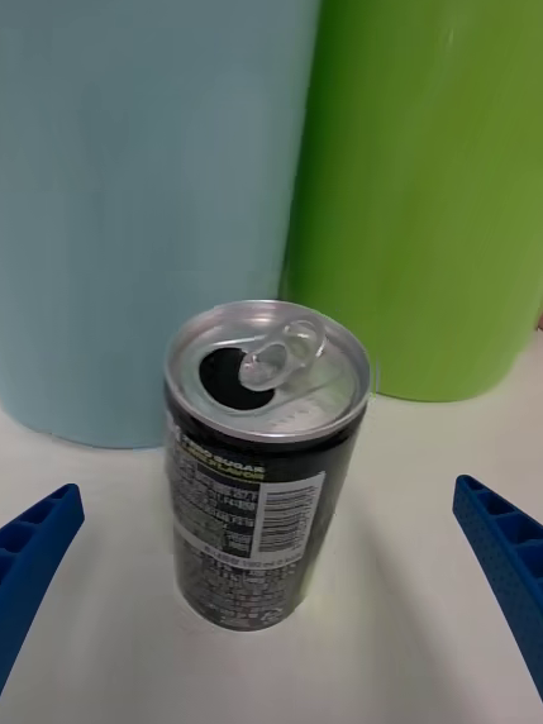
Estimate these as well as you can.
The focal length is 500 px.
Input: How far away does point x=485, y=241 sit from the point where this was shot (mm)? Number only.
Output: 206
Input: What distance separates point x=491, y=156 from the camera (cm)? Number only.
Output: 18.3
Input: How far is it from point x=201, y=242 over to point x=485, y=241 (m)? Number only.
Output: 0.119
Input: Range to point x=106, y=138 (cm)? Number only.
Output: 13.7
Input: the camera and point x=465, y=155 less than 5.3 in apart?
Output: no
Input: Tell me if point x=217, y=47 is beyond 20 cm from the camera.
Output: no
